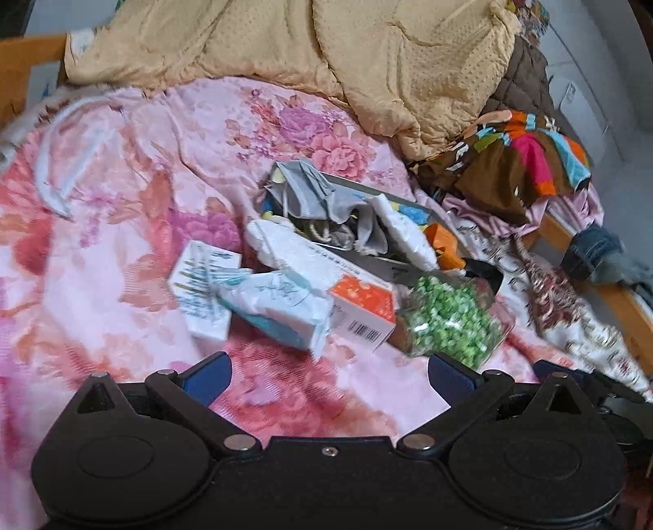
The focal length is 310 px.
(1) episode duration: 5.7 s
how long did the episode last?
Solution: The episode lasted 5.7 s.
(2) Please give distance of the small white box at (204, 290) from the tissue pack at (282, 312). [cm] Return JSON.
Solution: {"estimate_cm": 6.3}
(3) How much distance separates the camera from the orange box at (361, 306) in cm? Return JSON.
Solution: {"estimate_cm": 28.3}
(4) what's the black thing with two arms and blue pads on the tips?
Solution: It's the robot's gripper.
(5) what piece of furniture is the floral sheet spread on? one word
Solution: bed
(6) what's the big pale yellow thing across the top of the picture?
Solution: a quilted blanket
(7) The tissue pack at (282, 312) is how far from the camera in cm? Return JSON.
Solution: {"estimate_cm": 20.5}
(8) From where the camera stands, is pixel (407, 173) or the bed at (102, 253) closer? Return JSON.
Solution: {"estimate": "bed at (102, 253)"}
